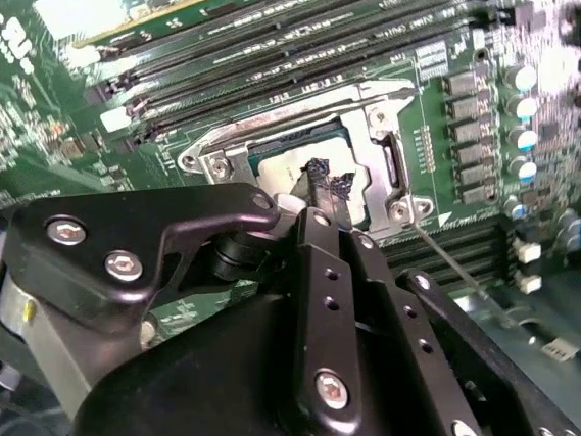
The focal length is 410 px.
<question>how far the point at (242, 271) from the point at (518, 429)
Give it in centimetres. Format: JSON</question>
<answer>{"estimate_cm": 7.2}</answer>
<question>what is distance between the point at (73, 193) and the point at (157, 371)
Give it in centimetres. Format: JSON</question>
<answer>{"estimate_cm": 14.7}</answer>
<question>Estimate the true distance between the point at (12, 342) and the point at (359, 197). Give it in centimetres. Format: JSON</question>
<answer>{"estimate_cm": 13.7}</answer>
<question>Find the difference in distance from the camera, the point at (146, 52) versus the point at (157, 371). Give it in centimetres. Format: JSON</question>
<answer>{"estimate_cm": 8.8}</answer>
<question>Estimate how far from the lens the point at (12, 342) is. Give it in centimetres. Format: JSON</question>
<answer>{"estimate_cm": 7.7}</answer>
<question>The point at (73, 193) is how far from the camera? Give it in centimetres. Format: JSON</question>
<answer>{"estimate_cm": 18.1}</answer>
